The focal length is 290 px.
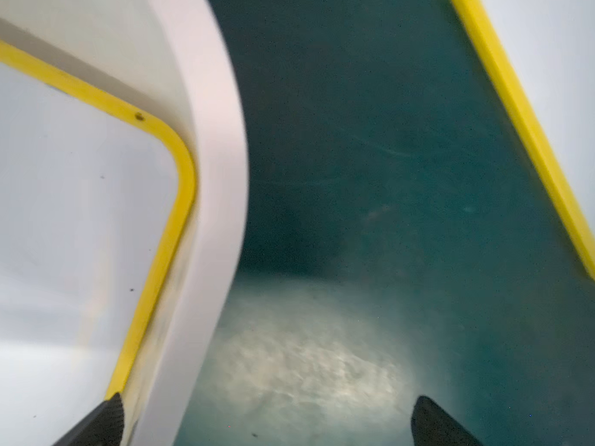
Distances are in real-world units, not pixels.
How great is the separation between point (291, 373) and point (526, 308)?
12.0cm

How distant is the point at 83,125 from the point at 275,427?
151 millimetres

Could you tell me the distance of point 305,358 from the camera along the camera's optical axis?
0.14 metres

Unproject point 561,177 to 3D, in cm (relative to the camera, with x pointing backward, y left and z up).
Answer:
(-14.3, -11.6, 1.9)

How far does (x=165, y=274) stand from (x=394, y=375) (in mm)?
120

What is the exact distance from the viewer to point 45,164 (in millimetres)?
94

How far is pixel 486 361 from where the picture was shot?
157 mm

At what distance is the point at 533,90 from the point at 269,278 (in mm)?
132

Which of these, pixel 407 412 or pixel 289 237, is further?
pixel 407 412

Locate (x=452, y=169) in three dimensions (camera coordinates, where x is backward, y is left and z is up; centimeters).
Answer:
(-13.5, -6.6, 2.1)

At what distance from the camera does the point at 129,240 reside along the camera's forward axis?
110 mm

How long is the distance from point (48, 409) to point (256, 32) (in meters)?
0.18

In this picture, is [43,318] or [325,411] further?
[325,411]

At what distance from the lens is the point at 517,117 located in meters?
0.13

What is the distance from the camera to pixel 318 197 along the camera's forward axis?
0.13m

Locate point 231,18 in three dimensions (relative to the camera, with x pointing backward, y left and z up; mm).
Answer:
(-110, 25, 72)

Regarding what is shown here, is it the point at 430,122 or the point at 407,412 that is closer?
the point at 430,122

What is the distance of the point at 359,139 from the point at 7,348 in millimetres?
169

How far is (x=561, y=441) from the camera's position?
0.18m

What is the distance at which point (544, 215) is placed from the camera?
0.15m

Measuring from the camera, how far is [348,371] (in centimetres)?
14.4
